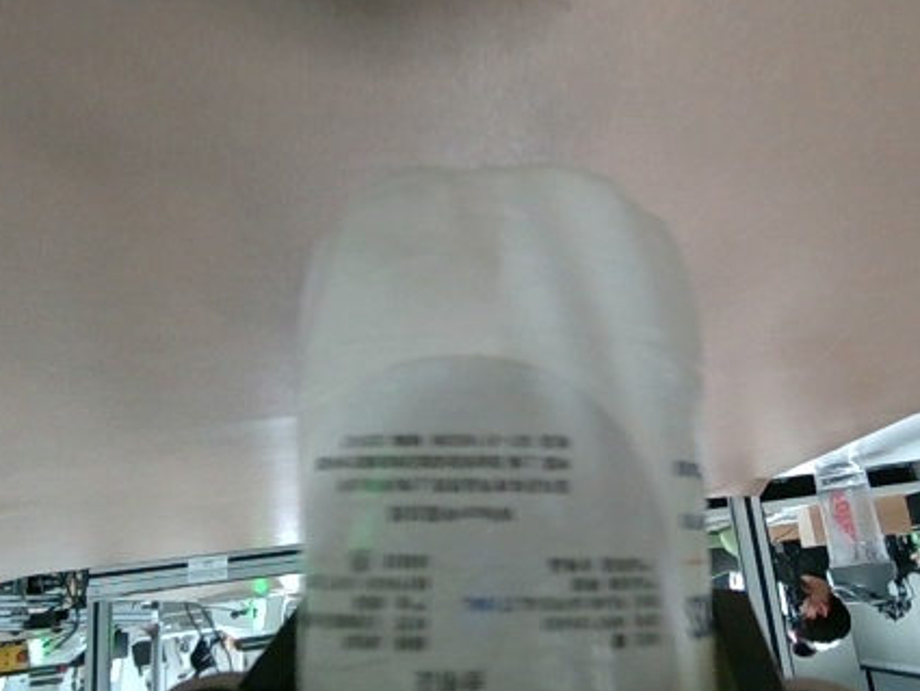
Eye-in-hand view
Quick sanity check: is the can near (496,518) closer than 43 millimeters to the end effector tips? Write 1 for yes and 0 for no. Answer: 0
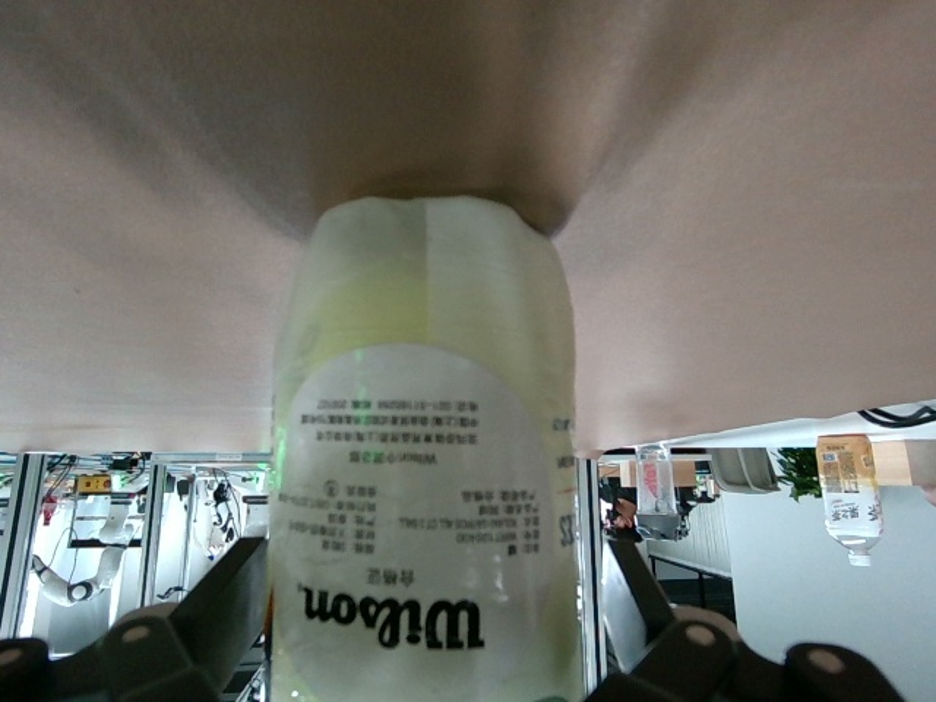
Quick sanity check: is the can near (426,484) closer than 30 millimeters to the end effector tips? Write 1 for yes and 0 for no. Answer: 0
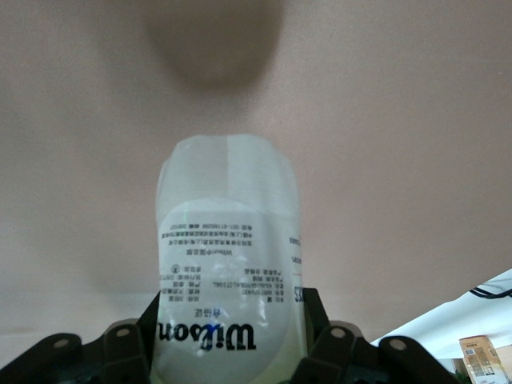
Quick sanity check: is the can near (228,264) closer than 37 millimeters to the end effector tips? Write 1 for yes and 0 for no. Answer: 0
